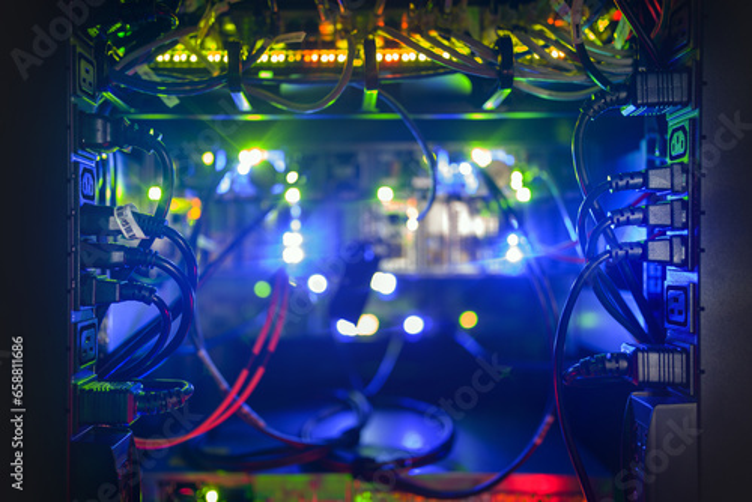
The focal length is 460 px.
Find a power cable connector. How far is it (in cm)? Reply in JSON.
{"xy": [115, 134], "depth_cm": 33.6}
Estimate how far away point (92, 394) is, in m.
0.317
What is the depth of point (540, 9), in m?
0.387
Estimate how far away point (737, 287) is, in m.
0.309
